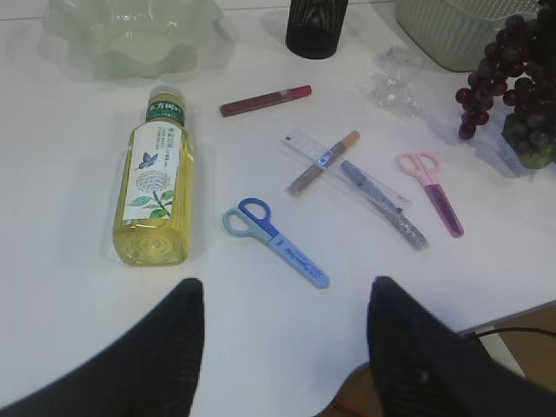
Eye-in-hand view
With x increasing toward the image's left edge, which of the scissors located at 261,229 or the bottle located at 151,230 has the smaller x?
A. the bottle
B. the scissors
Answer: B. the scissors
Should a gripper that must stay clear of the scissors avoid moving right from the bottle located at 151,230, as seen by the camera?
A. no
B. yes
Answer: B. yes
